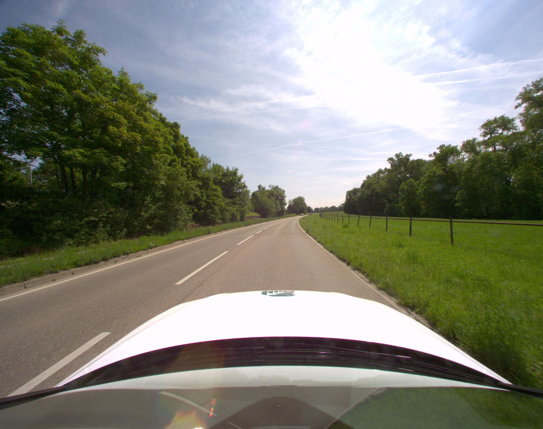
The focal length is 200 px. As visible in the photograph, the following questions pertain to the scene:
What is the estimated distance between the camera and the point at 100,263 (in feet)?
21.2

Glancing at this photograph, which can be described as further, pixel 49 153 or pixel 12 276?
pixel 49 153

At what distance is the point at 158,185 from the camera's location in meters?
15.6

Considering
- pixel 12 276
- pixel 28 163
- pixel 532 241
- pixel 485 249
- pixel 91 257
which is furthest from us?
pixel 28 163

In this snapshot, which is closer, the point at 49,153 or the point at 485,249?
the point at 485,249

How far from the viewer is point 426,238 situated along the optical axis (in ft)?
35.4

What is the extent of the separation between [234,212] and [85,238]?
25383 mm

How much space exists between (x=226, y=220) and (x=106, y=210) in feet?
71.0

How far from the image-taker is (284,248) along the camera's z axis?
8.87 m

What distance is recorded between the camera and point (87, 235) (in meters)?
10.2

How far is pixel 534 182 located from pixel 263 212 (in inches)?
2560

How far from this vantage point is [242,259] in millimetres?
6718

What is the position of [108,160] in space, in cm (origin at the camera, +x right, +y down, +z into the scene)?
(-813, -255, 990)

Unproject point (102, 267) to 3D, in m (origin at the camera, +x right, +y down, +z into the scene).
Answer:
(-5.30, 1.65, 6.22)

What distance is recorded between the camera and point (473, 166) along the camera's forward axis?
5677cm

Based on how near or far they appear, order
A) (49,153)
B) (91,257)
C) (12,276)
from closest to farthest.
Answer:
(12,276) → (91,257) → (49,153)

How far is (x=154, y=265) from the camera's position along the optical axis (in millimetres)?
6296

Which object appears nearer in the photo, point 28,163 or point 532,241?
point 532,241

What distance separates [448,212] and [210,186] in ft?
265

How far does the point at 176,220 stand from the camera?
59.6 feet

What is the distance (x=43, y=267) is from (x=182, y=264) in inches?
126

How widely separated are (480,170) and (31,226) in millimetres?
81095

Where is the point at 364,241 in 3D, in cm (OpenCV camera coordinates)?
(443, 137, 1009)
